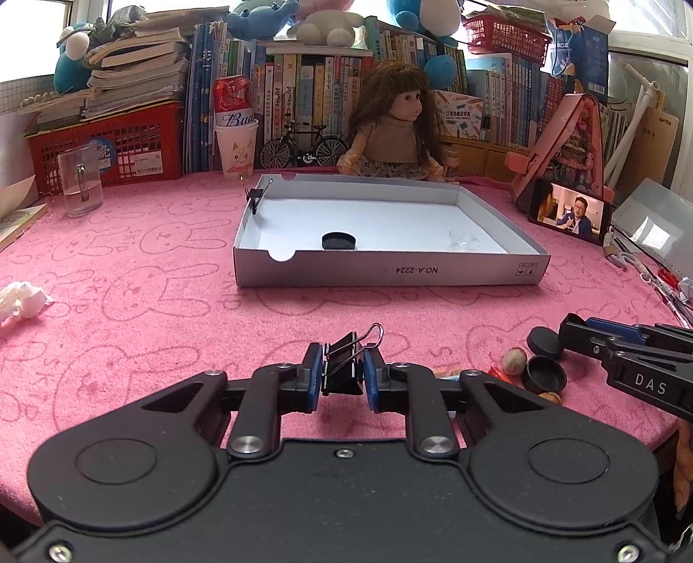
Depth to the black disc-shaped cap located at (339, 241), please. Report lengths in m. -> 0.332 meters
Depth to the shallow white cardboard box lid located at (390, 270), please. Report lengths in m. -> 0.266 meters
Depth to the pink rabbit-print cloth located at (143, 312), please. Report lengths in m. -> 0.218 meters
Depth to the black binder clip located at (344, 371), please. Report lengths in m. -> 0.146 meters
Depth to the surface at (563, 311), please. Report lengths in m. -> 0.269 meters
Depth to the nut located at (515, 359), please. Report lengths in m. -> 0.194 meters
